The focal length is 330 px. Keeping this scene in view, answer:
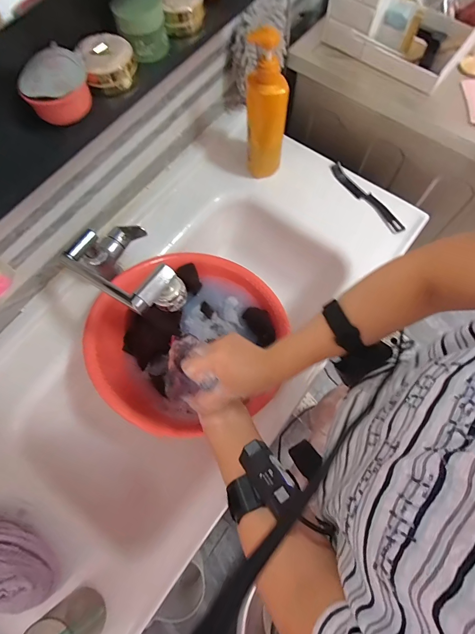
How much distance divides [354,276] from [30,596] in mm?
724

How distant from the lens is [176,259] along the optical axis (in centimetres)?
68.9

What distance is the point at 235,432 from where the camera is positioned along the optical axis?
40.6 centimetres

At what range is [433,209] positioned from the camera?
723mm

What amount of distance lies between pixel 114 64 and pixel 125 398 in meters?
0.463

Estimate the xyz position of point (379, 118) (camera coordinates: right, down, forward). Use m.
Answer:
(0.286, -0.399, 0.669)

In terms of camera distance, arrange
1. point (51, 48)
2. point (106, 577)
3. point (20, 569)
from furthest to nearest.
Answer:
point (106, 577)
point (20, 569)
point (51, 48)

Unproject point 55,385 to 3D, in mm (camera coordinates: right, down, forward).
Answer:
(-370, 140, 677)

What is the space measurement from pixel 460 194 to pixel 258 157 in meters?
0.415

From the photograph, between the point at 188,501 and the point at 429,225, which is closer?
the point at 188,501

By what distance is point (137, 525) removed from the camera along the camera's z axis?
1.939 ft

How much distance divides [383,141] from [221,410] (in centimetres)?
64.7

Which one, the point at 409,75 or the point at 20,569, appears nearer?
the point at 20,569

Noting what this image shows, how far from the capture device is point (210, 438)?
1.376 ft

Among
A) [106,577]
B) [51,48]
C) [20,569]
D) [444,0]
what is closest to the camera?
[51,48]

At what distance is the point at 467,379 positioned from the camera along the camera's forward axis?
23.1cm

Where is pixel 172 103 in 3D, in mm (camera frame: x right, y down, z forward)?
(-122, -399, 622)

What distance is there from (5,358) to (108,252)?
288mm

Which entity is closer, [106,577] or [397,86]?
[106,577]

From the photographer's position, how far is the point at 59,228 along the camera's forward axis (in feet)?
1.907

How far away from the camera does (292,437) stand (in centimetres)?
137.4

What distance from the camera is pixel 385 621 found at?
0.208m
